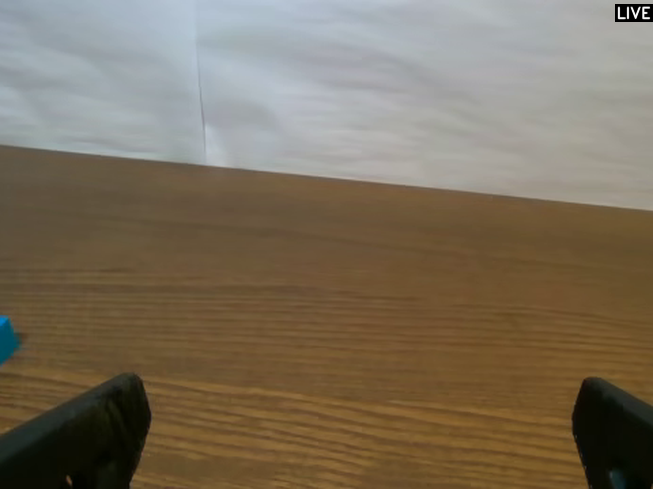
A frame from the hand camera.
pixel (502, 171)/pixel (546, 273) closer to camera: pixel (546, 273)
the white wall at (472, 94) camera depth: 56.0 centimeters
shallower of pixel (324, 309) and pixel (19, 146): pixel (324, 309)
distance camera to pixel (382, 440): 28.0 centimeters
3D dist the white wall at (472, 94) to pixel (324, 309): 35.6 centimeters
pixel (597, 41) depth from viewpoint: 51.2 centimeters
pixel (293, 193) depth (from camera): 59.1 centimeters
